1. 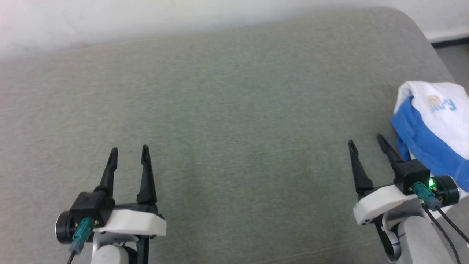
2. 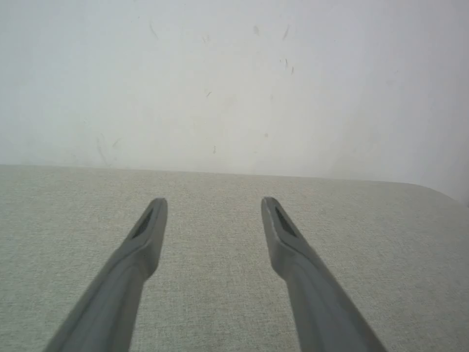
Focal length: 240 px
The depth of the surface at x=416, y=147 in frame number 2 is 28.8 inches.
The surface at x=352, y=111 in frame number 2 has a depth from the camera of 24.3 inches.
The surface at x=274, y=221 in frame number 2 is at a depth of 3.5 inches.
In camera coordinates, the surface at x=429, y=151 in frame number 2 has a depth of 29.6 inches.
